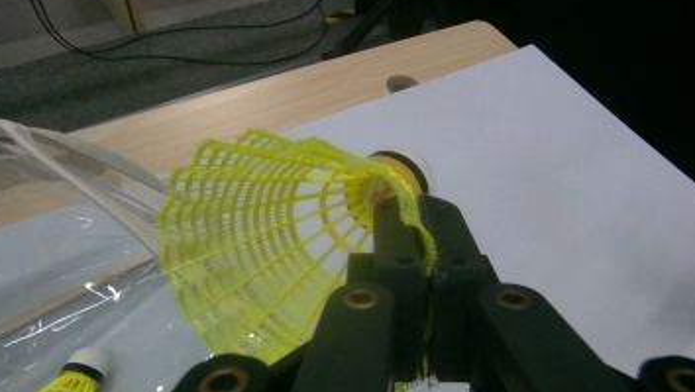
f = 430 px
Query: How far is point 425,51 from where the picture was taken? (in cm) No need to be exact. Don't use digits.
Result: sixty-four centimetres
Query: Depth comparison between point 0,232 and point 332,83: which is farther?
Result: point 332,83
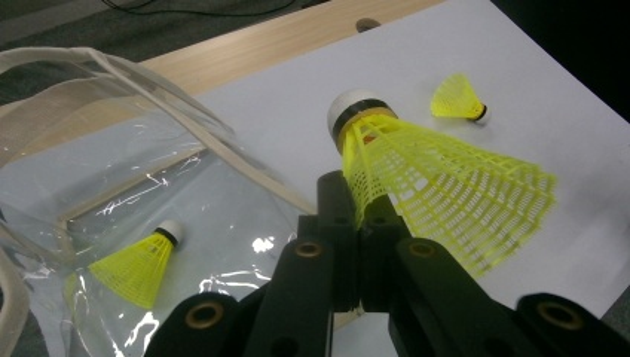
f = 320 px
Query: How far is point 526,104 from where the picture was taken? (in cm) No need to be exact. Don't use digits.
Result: fifty-one centimetres
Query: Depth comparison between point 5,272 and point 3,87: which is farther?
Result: point 3,87
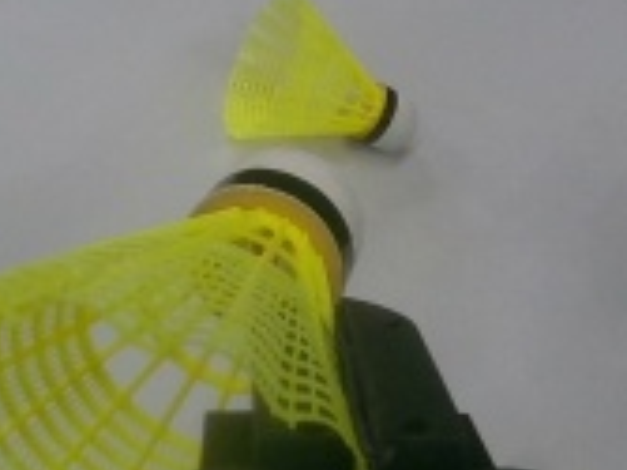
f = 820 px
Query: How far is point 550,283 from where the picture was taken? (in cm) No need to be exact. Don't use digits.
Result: thirty-seven centimetres
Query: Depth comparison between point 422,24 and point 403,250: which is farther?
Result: point 422,24
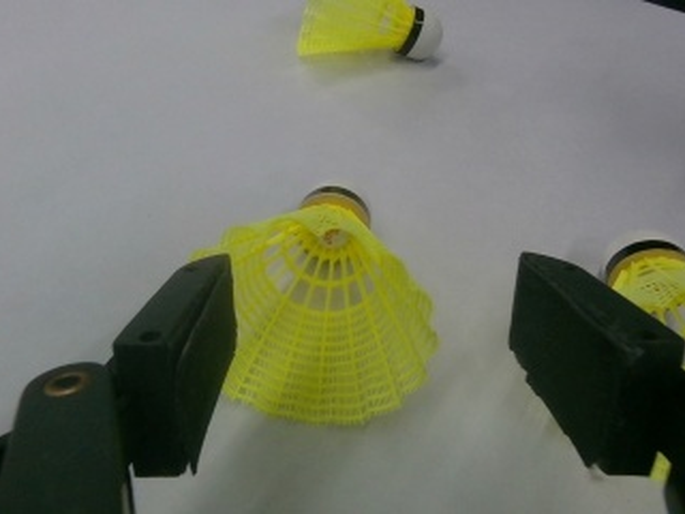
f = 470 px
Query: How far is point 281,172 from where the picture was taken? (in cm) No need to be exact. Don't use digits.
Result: twenty centimetres
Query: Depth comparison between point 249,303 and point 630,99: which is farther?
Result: point 630,99
